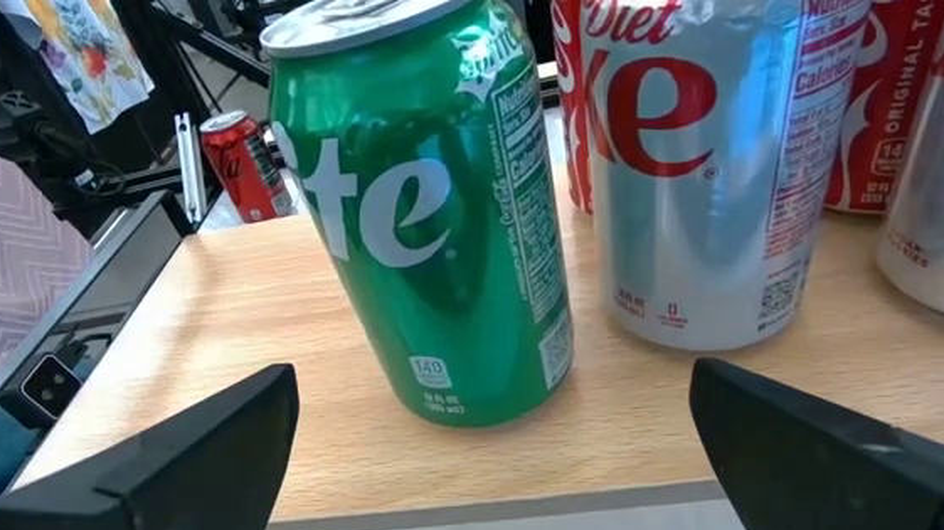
<question>In the picture from the camera on the wrist, what's the up/down difference between the silver can @ 699,169 and the gripper's direction line? Reply in plain English.</question>
<answer>Go 38 mm up.</answer>
<question>how far in front of the tool tip is the silver can @ 699,169, along the approach
Reply in plain English.</question>
<answer>47 mm from the fingertips.</answer>
<question>Distance from the jaw tips to the green can @ 419,219 along the approach axis? Reply in plain English.</question>
<answer>I'd say 26 mm.</answer>
